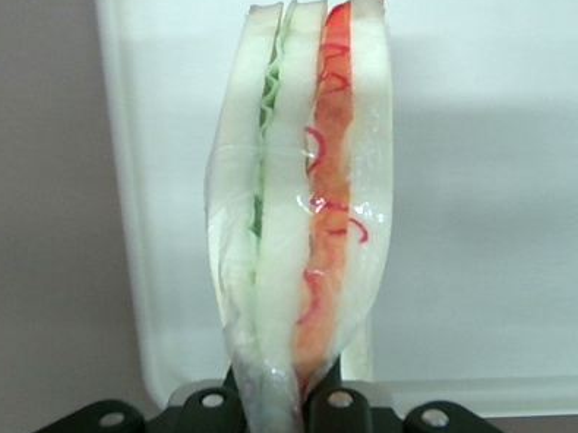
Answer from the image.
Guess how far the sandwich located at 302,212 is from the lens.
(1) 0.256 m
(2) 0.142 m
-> (2) 0.142 m
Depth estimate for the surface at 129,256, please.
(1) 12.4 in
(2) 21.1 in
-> (1) 12.4 in
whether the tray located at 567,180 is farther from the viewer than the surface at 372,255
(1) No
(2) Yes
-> (2) Yes
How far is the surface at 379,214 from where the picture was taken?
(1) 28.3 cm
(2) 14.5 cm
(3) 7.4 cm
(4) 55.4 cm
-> (2) 14.5 cm
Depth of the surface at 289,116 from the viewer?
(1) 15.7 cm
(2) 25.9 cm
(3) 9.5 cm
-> (1) 15.7 cm
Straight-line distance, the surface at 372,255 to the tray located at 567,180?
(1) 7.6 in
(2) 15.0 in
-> (1) 7.6 in
